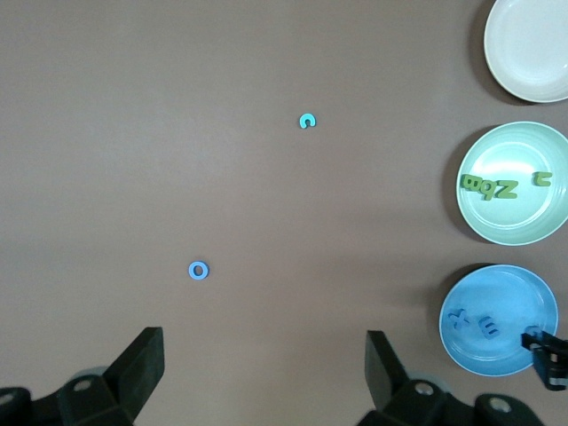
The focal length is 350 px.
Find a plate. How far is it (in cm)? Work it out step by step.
Location: (498, 301)
Edge pixels: (461, 366), (532, 272)
Span in pixels = √((532 − 461)² + (366 − 272)²) = 118 px
True span ≈ 19.9 cm
Depth = focal length × true span ÷ span in pixels = 350 × 19.9 ÷ 118 = 59.0 cm
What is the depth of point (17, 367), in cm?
62.2
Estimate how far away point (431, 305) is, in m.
0.599
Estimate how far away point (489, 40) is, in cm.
53.3
